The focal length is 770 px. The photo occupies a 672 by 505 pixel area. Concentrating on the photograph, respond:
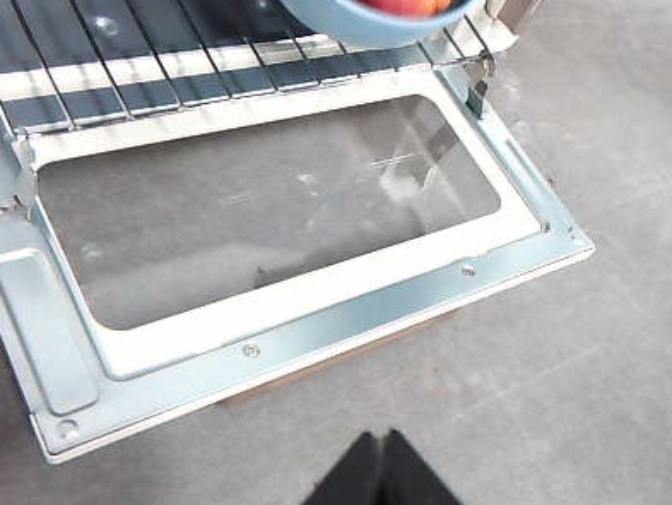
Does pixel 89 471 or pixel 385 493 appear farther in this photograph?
pixel 89 471

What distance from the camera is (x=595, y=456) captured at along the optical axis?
398 millimetres

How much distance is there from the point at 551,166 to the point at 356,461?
43.9 cm

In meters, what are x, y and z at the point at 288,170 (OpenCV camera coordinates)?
(-0.027, -0.047, 0.442)

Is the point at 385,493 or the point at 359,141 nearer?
the point at 385,493

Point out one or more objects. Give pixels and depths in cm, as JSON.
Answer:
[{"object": "door", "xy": [282, 331], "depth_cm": 33.5}]

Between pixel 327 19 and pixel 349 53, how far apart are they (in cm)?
8.8

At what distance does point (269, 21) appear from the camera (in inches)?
18.86

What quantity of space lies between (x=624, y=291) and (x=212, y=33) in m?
0.291

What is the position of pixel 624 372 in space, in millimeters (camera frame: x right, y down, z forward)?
(165, 69, 435)

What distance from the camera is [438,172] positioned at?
1.571 feet

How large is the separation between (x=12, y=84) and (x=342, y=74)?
6.78 inches

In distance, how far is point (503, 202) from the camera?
16.78 inches

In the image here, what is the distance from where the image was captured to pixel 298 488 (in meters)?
0.341

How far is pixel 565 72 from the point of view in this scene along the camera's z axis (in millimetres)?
576

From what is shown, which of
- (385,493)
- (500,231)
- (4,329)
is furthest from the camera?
(500,231)

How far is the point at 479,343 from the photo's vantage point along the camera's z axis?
41.6 cm

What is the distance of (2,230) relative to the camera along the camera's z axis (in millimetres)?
322
